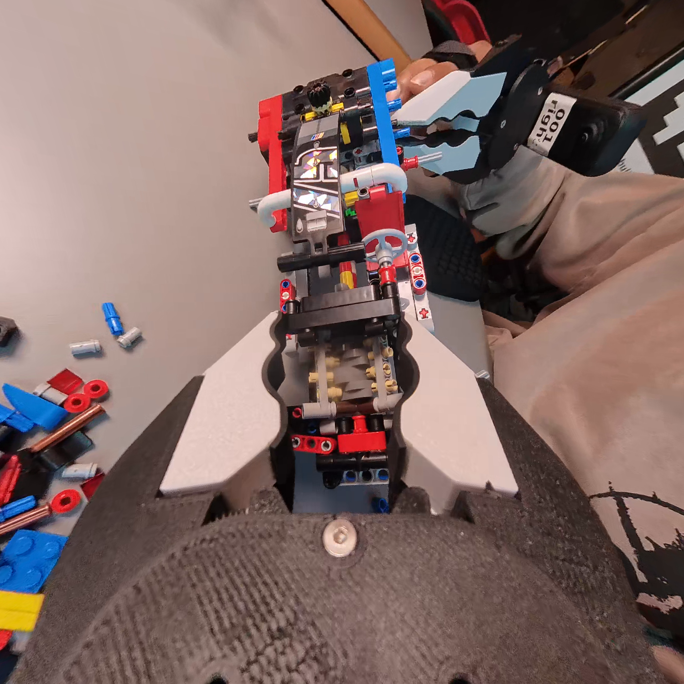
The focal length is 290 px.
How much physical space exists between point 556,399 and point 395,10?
0.661 m

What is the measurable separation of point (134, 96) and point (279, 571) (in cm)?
26.3

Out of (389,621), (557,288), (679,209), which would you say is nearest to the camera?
(389,621)

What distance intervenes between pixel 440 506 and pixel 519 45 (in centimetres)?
30.4

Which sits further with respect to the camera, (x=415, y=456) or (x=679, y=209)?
(x=679, y=209)

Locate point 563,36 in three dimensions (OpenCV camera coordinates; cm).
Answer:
(61.7, -85.4, 80.1)

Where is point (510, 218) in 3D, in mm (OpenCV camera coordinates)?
(246, -180, 419)

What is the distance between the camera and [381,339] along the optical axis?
14.2 cm

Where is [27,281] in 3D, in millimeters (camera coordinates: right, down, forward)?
(-135, -26, 123)

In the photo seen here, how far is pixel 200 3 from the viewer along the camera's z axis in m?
0.241

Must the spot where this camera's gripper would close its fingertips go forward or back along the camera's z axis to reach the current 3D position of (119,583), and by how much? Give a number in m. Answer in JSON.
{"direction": "back", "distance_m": 0.105}

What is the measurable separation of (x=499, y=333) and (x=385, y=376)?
0.350 metres

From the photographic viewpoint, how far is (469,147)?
240mm

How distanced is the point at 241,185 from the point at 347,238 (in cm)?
11.0

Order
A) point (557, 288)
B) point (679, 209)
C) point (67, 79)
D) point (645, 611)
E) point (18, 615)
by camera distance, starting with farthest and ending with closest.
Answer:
1. point (557, 288)
2. point (679, 209)
3. point (645, 611)
4. point (67, 79)
5. point (18, 615)

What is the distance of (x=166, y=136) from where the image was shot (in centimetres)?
18.6

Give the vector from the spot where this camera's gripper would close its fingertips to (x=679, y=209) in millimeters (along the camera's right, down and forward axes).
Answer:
(380, -134, 170)

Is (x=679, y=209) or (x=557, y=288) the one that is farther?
(x=557, y=288)

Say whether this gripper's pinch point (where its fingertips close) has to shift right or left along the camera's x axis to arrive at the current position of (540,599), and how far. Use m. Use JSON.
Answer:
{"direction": "right", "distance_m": 0.030}

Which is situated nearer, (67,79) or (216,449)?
(216,449)

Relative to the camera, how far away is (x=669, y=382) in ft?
0.838

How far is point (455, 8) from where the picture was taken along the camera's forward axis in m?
0.715

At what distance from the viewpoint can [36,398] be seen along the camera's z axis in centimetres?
11.0

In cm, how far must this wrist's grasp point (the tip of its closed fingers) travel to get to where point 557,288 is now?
44.9

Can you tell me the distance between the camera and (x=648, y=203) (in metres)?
0.341

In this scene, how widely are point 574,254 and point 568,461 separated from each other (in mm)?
283

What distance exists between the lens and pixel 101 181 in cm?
15.3
